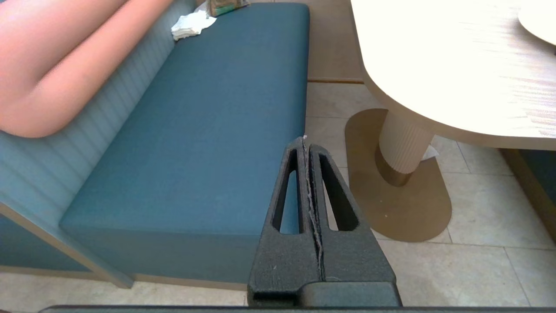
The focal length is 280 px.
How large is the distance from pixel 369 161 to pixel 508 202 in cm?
57.3

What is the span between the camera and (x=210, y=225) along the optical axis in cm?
57.1

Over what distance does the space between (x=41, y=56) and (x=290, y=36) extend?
2.613ft

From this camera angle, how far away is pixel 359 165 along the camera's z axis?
50.37 inches

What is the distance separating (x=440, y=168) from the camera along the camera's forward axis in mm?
1263

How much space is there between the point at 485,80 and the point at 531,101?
6.0 cm

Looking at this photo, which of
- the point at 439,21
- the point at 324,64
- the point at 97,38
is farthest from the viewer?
the point at 324,64

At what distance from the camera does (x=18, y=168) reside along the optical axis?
51.5cm

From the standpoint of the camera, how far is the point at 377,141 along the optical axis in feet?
4.496

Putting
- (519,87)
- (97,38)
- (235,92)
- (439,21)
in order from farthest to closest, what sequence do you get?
1. (235,92)
2. (97,38)
3. (439,21)
4. (519,87)

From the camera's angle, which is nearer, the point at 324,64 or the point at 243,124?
the point at 243,124

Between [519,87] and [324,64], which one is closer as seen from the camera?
[519,87]

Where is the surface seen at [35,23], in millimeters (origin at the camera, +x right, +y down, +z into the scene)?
(-438, -245, 509)

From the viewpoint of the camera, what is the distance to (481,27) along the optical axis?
509 mm

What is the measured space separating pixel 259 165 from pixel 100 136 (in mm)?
414

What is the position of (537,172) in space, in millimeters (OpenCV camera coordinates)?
(1053, 49, 1167)

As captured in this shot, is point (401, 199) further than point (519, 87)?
Yes

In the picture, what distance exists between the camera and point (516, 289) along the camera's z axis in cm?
96.8

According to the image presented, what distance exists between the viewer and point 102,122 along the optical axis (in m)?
0.721

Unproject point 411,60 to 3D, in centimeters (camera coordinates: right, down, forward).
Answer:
(19.7, -15.0, 42.8)

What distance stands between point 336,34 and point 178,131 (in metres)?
1.110

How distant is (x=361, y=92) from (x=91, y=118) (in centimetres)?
137.5

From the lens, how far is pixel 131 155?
2.329ft
